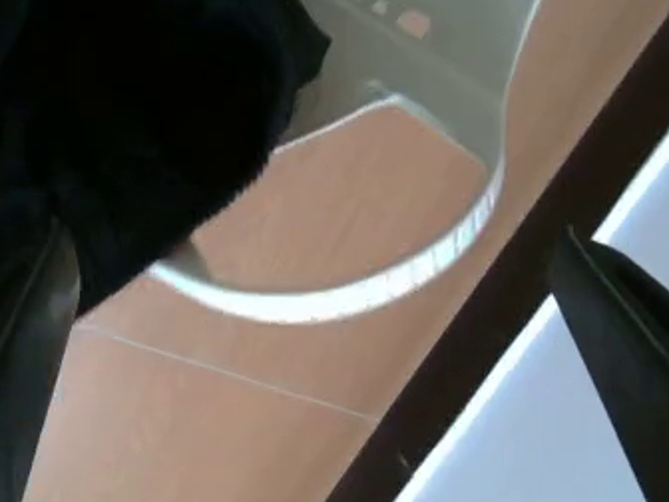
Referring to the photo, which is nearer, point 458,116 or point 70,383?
point 458,116

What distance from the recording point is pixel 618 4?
0.713 meters

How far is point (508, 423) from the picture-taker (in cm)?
70.0

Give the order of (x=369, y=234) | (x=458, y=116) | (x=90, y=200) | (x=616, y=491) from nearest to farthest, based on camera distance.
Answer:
1. (x=90, y=200)
2. (x=458, y=116)
3. (x=616, y=491)
4. (x=369, y=234)

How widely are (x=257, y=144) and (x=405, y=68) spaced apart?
10.3 cm

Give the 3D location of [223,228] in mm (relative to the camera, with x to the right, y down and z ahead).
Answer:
(-107, -22, 631)

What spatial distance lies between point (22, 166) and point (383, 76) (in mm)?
162

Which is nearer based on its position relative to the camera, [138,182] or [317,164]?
[138,182]

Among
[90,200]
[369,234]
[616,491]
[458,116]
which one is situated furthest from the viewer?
[369,234]

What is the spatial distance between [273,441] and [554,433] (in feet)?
1.049

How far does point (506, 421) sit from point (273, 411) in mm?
261

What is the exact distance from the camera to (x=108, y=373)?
0.650 meters

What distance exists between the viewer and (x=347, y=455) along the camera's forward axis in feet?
2.751

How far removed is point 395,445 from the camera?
0.809 m

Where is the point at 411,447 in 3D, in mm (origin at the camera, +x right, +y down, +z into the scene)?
(94, 239, 791)

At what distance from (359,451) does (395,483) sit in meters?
0.075

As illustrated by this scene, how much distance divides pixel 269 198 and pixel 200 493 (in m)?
0.380

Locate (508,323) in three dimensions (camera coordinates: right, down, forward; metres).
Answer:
(0.195, 0.082, 0.747)

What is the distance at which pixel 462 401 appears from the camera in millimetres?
755

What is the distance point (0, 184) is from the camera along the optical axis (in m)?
0.202

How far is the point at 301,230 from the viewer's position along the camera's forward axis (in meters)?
0.671

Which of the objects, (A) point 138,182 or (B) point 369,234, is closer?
(A) point 138,182

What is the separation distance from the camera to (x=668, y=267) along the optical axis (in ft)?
2.083
